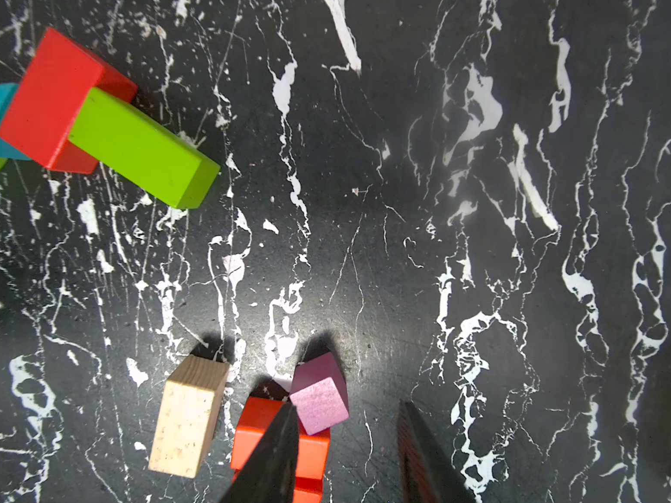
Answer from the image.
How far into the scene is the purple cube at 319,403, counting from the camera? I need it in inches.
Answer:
7.1 inches
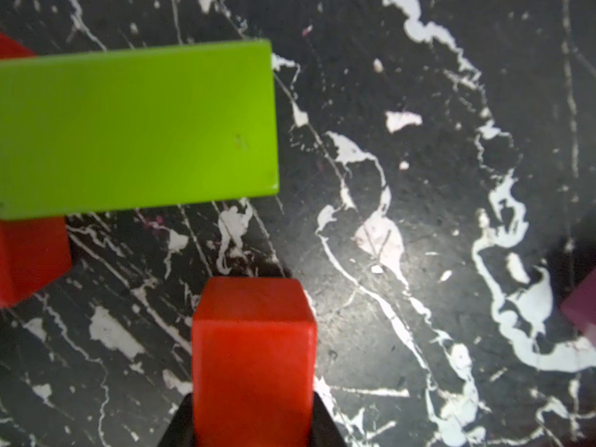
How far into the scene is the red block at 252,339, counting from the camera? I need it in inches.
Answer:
2.7 inches
